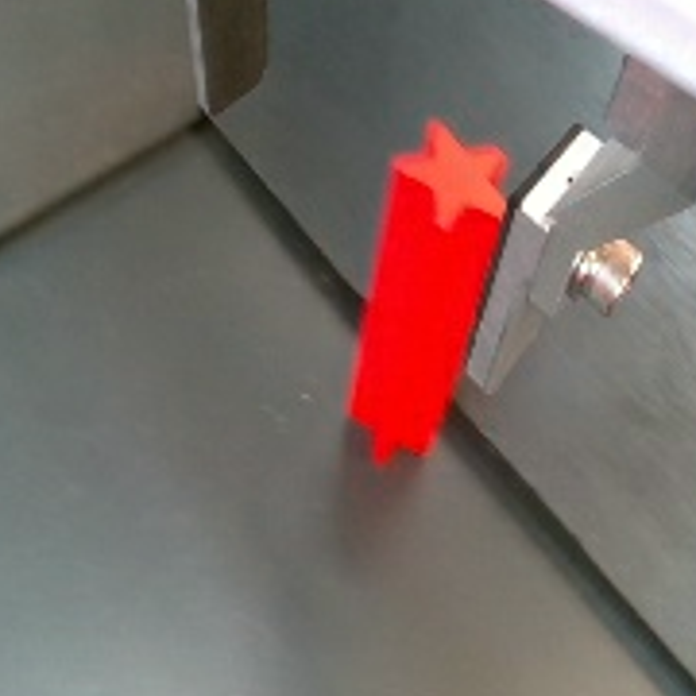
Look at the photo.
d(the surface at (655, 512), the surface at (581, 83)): 4.8 inches.
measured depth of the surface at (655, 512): 8.6 inches.
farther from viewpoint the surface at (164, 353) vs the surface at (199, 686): The surface at (164, 353).
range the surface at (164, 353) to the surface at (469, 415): 5.0 inches.
